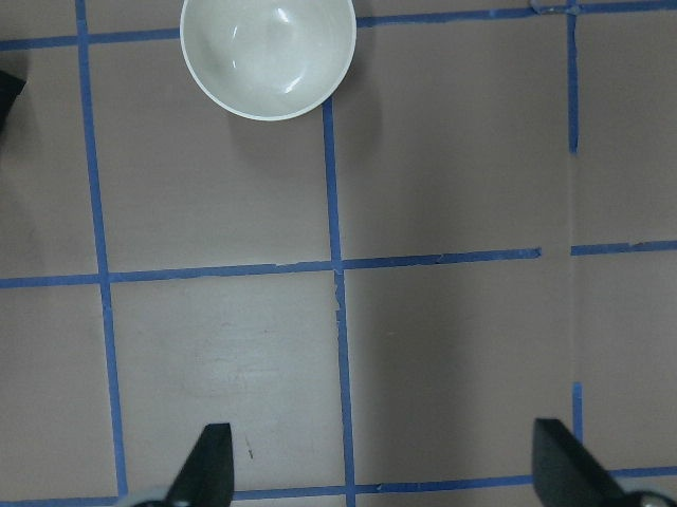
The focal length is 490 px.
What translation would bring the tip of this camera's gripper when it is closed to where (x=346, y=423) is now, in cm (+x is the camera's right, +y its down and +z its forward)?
(-0.7, 11.8, 35.2)

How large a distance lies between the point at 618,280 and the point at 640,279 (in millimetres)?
23

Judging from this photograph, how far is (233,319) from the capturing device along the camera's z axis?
19.89 inches

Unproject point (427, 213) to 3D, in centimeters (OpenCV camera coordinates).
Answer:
(8.8, -4.2, 49.6)

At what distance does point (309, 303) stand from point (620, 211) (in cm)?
32.8

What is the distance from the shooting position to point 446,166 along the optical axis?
0.49m

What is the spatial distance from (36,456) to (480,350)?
48.1 cm

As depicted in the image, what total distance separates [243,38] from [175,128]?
11.1 centimetres

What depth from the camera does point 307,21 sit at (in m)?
0.47

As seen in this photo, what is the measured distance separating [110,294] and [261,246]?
0.537ft

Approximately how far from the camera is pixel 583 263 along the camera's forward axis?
0.50 metres

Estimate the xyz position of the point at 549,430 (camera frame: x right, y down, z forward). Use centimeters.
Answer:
(5.7, 4.8, 13.5)

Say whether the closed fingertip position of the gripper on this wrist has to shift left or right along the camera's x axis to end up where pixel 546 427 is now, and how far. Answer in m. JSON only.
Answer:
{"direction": "right", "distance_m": 0.044}

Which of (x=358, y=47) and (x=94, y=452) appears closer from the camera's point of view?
(x=358, y=47)

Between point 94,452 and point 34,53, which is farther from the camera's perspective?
point 94,452

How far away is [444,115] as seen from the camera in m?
0.49

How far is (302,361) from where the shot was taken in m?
0.51

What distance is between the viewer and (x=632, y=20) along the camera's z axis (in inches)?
18.89

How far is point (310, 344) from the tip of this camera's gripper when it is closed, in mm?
351

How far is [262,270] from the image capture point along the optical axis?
50.1 cm

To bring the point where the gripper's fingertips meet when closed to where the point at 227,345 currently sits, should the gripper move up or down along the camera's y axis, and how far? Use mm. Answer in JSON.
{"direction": "down", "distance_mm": 36}

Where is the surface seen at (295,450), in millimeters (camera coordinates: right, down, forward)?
(-48, 205, 515)

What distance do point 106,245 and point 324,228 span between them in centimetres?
22.3

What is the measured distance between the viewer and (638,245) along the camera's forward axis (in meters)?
0.50
